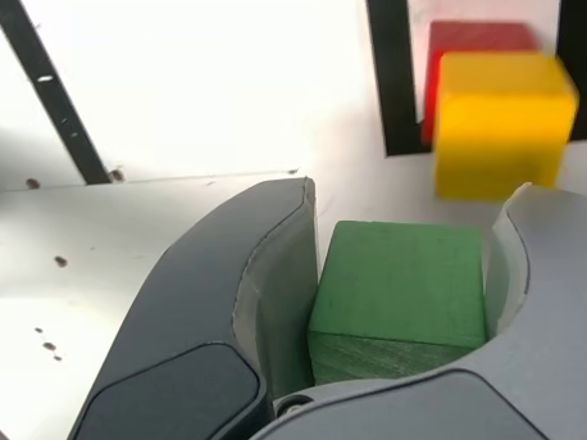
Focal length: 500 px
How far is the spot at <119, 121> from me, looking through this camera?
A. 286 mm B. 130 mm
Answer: A
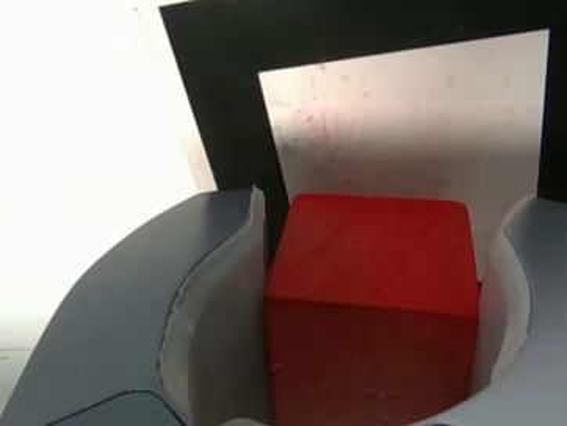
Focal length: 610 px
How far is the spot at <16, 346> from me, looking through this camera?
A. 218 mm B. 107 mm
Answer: A
